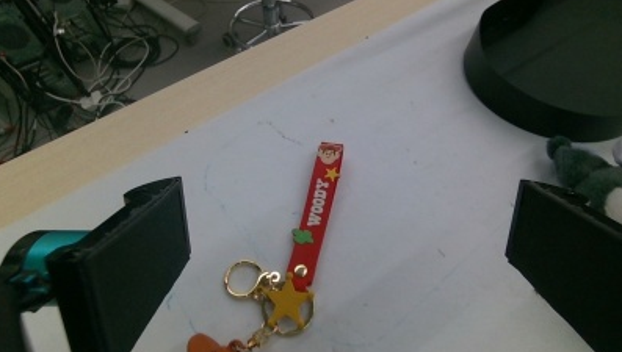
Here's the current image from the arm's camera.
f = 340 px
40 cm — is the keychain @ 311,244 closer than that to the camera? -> yep
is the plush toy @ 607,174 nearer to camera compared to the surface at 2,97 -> yep
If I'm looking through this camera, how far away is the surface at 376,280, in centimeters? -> about 20.6 cm
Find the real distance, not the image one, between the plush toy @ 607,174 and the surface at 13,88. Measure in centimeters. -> about 141.3 cm
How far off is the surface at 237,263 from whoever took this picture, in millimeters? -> about 212 mm
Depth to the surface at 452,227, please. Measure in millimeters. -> about 224 mm
